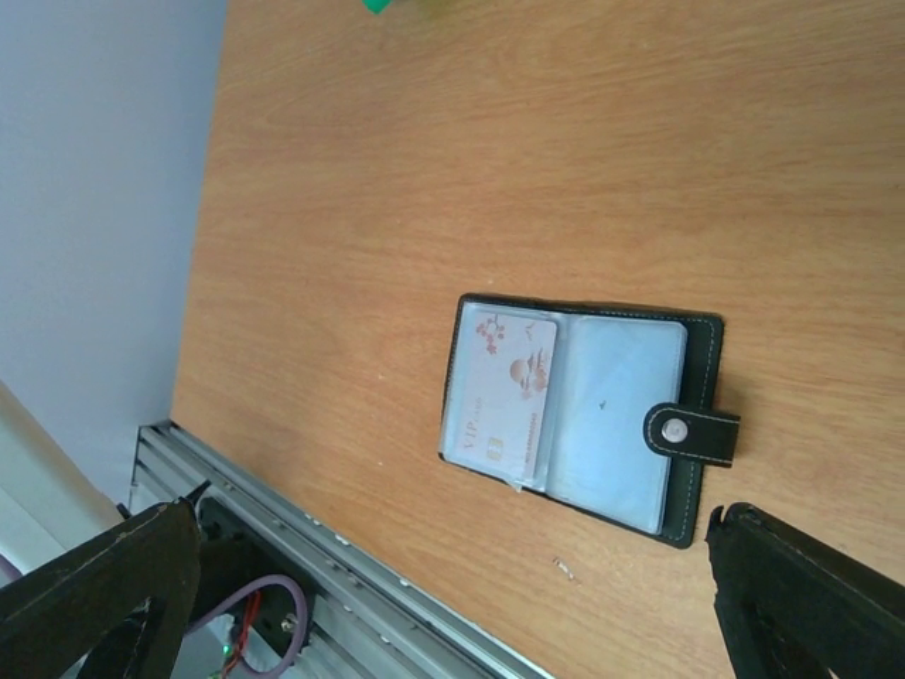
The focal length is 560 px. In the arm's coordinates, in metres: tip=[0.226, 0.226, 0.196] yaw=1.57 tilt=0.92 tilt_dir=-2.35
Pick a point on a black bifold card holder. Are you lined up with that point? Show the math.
Black bifold card holder: at (576, 402)
Spot straight below the gripper: (758, 463)
Gap right in the picture ≈ -0.079 m
Gap up in the picture ≈ 0.026 m
Picture right, in the arm's axes = (cos(yaw), sin(yaw)) = (cos(1.57), sin(1.57)) = (0.001, 1.000)
Picture up, in the arm's axes = (-sin(yaw), cos(yaw)) = (-1.000, 0.001)
Move = gap right × picture right + gap up × picture up = -0.079 × (0.001, 1.000) + 0.026 × (-1.000, 0.001) = (-0.026, -0.079) m
Target = tip + move = (0.226, 0.226) + (-0.026, -0.079) = (0.200, 0.147) m
Distance to move = √((-0.026)² + (-0.079)²) = 0.083 m
Lined up (within 0.02 m)? 0.083 ≥ 0.02, so no
